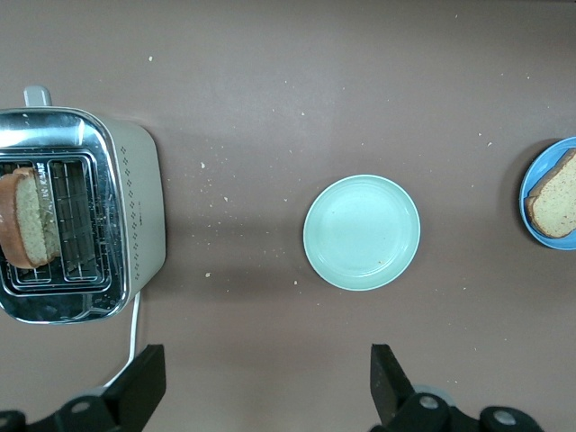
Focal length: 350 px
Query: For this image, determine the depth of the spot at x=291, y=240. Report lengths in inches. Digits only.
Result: 23.6
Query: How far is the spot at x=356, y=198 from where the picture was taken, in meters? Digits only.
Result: 0.588
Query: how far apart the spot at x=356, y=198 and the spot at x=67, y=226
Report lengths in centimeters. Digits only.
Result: 41.7
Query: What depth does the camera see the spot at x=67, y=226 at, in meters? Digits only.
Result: 0.402
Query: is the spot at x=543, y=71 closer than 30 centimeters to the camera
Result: No.
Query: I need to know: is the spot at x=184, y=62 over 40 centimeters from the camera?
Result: Yes.
